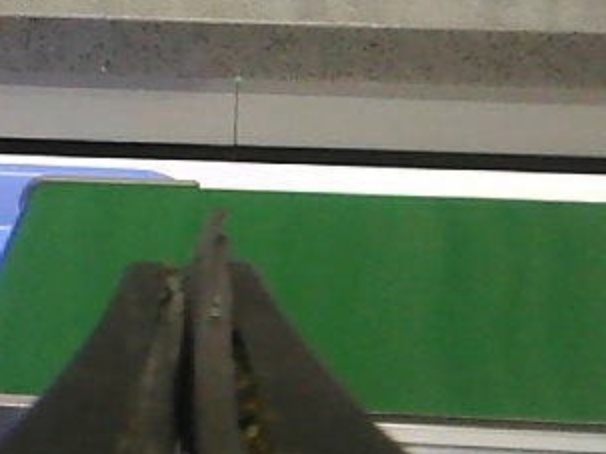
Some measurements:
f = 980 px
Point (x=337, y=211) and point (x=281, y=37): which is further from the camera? point (x=281, y=37)
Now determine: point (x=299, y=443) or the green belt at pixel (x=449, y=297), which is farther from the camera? the green belt at pixel (x=449, y=297)
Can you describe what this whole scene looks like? A wide, flat green surface resembling a conveyor belt stretches across the view, with a dark, blurry gripper reaching up in front of it. Beyond it are a white strip, a black band and pale grey panels, and part of something blue shows at the left.
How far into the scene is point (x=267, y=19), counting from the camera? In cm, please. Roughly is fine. 59 cm
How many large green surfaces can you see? There is one large green surface.
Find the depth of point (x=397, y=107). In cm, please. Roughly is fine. 63 cm
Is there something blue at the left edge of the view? Yes, there is.
